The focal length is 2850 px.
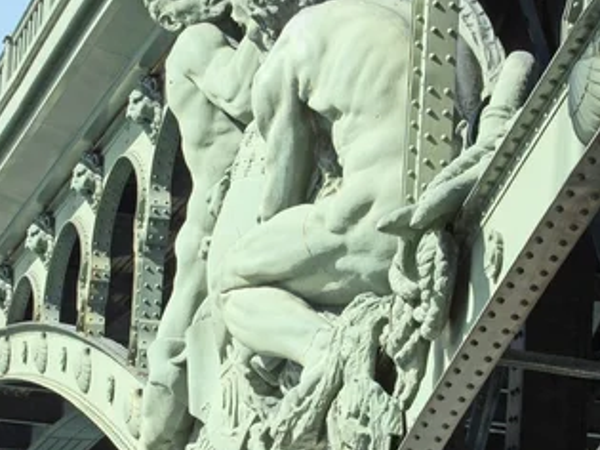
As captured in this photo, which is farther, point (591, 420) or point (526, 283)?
point (591, 420)

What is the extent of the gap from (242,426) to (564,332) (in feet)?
6.83

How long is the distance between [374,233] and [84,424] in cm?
1512

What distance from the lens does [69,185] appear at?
25.4 m

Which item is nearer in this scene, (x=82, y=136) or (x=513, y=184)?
(x=513, y=184)

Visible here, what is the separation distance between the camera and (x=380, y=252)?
15.3 metres

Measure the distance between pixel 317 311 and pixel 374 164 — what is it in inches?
49.8

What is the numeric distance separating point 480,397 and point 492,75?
168 inches

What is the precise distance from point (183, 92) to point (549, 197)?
23.6 ft

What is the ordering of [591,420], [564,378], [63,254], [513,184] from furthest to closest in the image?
[63,254]
[591,420]
[564,378]
[513,184]

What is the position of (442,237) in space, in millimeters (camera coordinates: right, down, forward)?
(700, 61, 13951)

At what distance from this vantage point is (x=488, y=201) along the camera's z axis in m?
13.6

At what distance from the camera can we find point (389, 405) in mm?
14655

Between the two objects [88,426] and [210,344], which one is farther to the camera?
[88,426]

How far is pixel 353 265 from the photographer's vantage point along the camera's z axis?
1550 centimetres

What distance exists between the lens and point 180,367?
19514mm

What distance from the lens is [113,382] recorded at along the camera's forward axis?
22.3m

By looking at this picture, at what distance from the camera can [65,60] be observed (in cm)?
2320

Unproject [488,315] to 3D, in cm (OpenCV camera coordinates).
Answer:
(89, 43, 1345)

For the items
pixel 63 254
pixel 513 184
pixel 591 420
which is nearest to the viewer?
pixel 513 184

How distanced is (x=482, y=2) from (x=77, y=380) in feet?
19.7

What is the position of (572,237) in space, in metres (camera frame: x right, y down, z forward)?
(1.24, 0.06, 12.95)

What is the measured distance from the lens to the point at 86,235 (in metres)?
24.6
